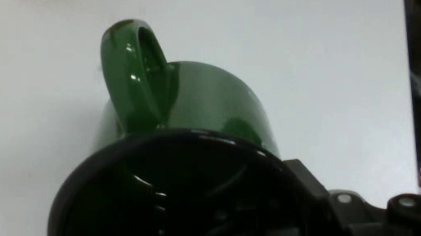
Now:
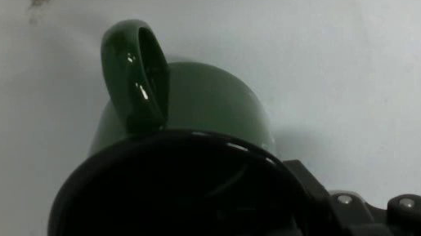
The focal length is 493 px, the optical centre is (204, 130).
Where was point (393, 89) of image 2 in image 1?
[308, 113]
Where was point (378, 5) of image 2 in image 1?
[293, 65]
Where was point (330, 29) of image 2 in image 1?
[267, 79]
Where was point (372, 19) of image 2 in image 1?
[291, 73]
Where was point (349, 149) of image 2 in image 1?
[285, 151]
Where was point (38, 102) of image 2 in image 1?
[94, 126]
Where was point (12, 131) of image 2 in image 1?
[77, 145]
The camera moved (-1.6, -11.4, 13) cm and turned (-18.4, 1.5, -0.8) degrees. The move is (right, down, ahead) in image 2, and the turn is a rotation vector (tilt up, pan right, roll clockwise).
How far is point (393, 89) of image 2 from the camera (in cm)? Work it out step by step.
Match in image 1: (308, 113)
Lens distortion: small
Corrected for the turn = (308, 113) rotated by (18.4, -1.5, 0.8) degrees = (302, -51)
Shift in y = -51 - 89 = -140 px
Pixels from centre = -51 - 130 = -181 px
Depth = (focal length × move down - pixels from centre × move ahead) / shift = (493 × (-11.4) - (-181) × 13) / (-140) = (-5620.2 - (-2353)) / (-140) = -3267.2 / (-140) = 23.3 cm
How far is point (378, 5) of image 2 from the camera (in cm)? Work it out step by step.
Match in image 1: (293, 65)
Lens distortion: small
Corrected for the turn = (293, 65) rotated by (18.4, -1.5, 0.8) degrees = (290, -107)
Shift in y = -107 - 5 = -112 px
Pixels from centre = -107 - 130 = -237 px
Depth = (focal length × move down - pixels from centre × move ahead) / shift = (493 × (-11.4) - (-237) × 13) / (-112) = (-5620.2 - (-3081)) / (-112) = -2539.2 / (-112) = 22.7 cm
